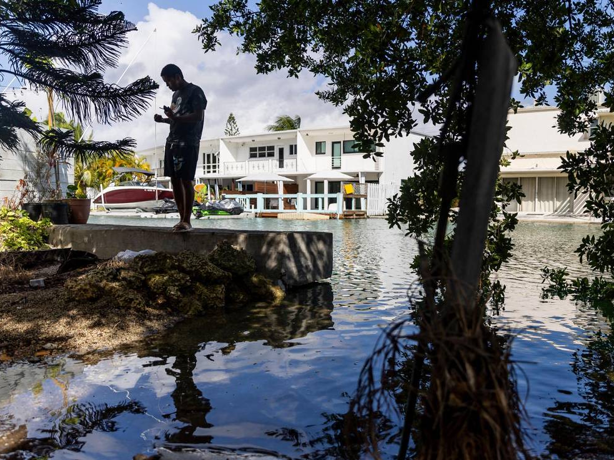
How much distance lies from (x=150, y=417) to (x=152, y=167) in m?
54.8

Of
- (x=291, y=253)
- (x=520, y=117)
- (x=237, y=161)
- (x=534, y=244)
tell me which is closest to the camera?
(x=291, y=253)

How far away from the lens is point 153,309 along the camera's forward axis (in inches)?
219

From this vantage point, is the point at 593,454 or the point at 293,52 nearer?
the point at 593,454

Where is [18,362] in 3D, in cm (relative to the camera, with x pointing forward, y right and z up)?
(393, -221, -102)

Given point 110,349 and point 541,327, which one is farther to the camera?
point 541,327

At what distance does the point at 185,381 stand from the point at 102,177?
44.2 metres

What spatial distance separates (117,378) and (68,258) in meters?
4.69

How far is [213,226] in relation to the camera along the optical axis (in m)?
19.1

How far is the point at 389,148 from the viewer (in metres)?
35.2

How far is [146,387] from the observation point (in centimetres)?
346

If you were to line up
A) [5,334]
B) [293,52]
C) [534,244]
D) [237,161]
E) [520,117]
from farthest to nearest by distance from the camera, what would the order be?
[237,161] > [520,117] > [534,244] > [293,52] > [5,334]

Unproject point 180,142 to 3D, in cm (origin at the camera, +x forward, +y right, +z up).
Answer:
(695, -170, 118)

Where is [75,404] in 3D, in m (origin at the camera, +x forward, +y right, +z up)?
(3.15, -1.42, -1.07)

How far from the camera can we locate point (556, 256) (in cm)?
1136

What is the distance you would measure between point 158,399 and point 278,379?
0.84m

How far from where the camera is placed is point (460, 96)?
192cm

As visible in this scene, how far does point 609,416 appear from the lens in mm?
3079

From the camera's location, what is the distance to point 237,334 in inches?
191

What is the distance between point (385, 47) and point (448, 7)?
706 mm

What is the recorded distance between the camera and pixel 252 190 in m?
43.5

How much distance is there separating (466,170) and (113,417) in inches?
98.2
